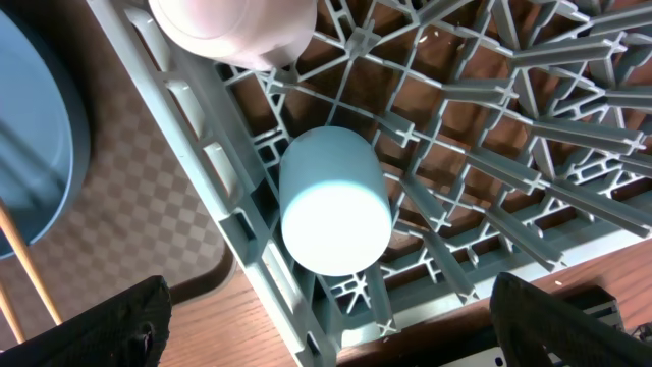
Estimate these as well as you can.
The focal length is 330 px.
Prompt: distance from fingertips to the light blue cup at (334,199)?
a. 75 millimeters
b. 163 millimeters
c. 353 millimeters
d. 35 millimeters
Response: a

